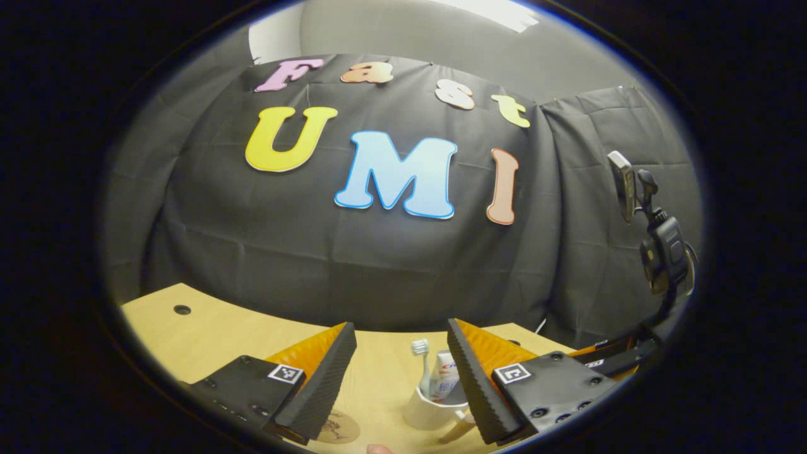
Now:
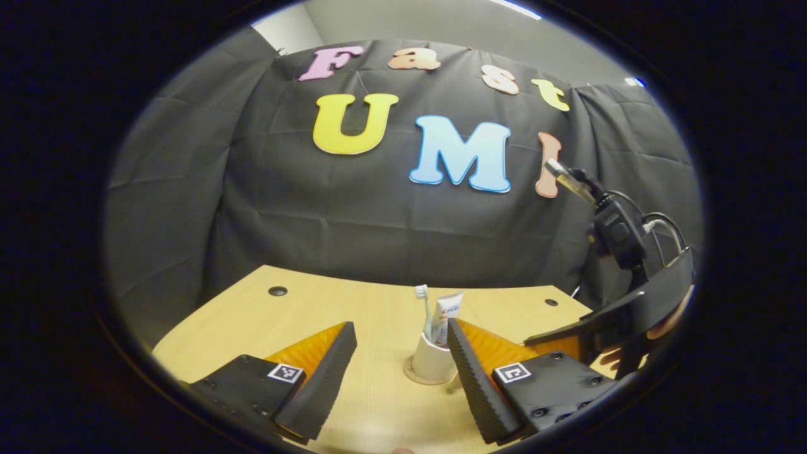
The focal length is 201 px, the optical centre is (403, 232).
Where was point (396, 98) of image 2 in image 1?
[335, 112]
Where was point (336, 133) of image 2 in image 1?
[267, 148]
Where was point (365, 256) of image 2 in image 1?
[280, 290]
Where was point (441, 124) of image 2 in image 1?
[378, 140]
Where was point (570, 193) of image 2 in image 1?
[529, 218]
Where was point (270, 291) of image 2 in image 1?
[175, 309]
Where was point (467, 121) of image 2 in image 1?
[409, 137]
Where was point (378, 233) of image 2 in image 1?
[294, 263]
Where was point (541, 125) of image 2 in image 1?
[496, 141]
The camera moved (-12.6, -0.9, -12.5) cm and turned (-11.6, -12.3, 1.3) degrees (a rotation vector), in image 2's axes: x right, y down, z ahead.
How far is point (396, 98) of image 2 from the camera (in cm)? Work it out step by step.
In image 1: (335, 112)
Lens distortion: too large to triangulate
Estimated depth ≈ 70.3 cm
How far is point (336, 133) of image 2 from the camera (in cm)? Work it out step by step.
In image 1: (267, 148)
Lens distortion: too large to triangulate
Estimated depth ≈ 72.4 cm
